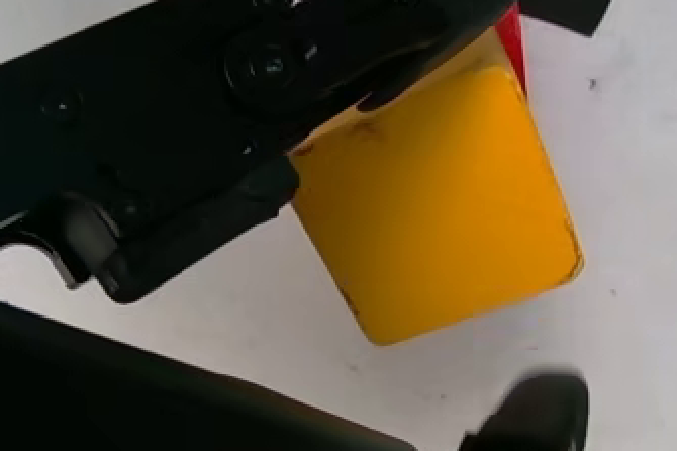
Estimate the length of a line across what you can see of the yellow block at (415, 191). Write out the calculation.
Physical size ~ 4.7 cm
Edges: (306, 228), (544, 149)
Size in the image = sqrt((544 - 306)**2 + (228 - 149)**2) = 251 px
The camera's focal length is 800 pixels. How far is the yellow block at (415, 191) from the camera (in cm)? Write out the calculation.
Depth = focal length * physical size / size in the image = 800 * 4.7 / 251 = 15.0 cm
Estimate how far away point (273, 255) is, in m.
0.27
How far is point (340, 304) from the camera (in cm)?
28.2
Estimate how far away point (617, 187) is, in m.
0.25
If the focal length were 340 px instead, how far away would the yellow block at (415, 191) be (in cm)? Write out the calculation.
Depth = focal length * physical size / size in the image = 340 * 4.7 / 251 = 6.4 cm
